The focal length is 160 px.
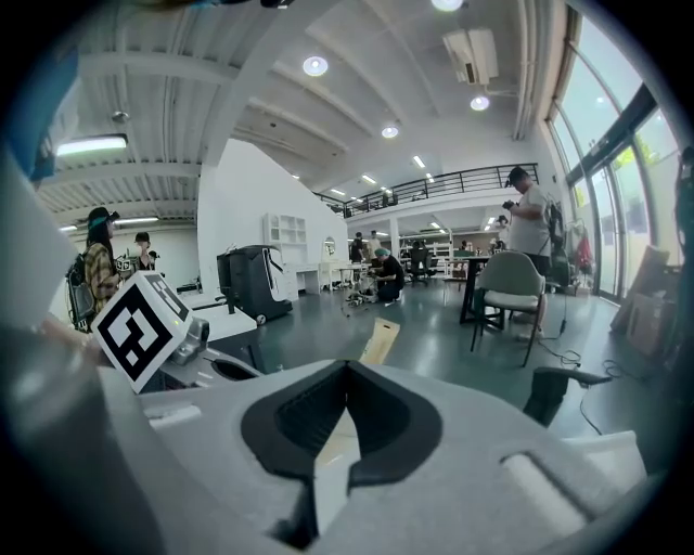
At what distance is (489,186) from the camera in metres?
3.847

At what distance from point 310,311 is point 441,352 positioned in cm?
195.4

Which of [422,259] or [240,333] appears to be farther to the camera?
[422,259]

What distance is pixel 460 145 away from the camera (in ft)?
13.285

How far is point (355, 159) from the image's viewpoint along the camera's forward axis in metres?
6.449

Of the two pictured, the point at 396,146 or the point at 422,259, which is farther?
the point at 396,146

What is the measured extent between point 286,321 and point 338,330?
32.12 inches

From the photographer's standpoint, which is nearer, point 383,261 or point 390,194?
point 383,261

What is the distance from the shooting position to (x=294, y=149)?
5651 mm

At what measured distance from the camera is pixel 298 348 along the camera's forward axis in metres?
1.430

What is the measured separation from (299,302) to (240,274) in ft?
4.665

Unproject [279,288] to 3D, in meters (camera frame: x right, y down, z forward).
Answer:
(-1.005, 0.132, 2.251)

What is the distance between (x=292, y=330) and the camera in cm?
185.6

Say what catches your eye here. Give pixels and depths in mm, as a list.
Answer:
- toothbrush sleeve (380,341): 269 mm

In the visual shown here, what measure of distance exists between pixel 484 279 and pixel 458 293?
240.7cm

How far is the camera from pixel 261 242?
3148 mm

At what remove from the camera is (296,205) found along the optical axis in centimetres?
378.5

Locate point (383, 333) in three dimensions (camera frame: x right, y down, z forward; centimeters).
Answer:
(6.0, 9.3, 27.3)
